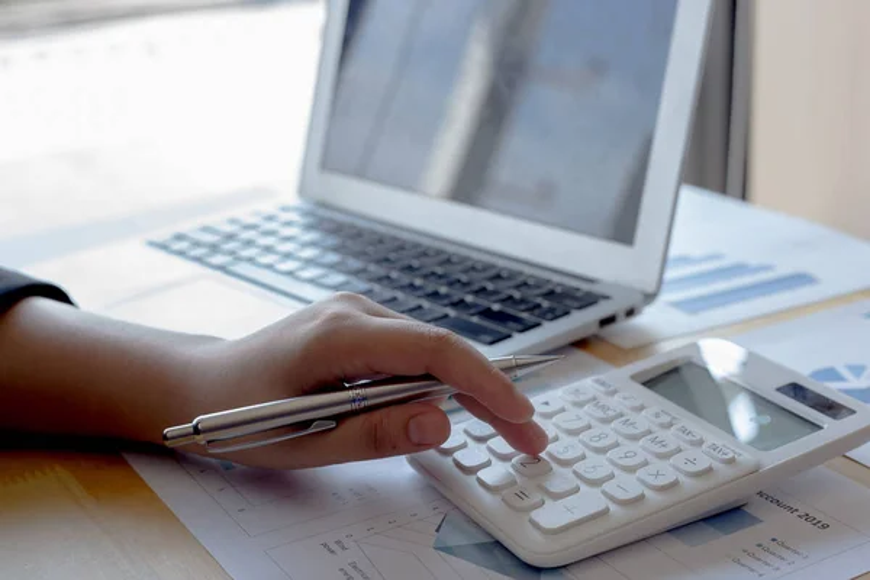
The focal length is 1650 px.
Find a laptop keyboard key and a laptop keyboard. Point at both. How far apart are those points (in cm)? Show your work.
Laptop keyboard key: pixel (473, 329), depth ≈ 69.5 cm
Laptop keyboard: pixel (380, 271), depth ≈ 77.1 cm
Difference in the image plane ≈ 4.9 cm
Depth difference = 77.1 − 69.5 = 7.6 cm
Distance = √(difference in the image plane² + depth difference²) = √(4.9² + 7.6²) = 9.0 cm
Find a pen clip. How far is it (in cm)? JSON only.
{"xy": [271, 440], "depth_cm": 57.5}
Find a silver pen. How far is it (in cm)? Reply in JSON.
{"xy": [319, 408], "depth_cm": 57.0}
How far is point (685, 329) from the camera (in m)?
0.734
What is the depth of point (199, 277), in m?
0.799
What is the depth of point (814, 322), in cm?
73.3
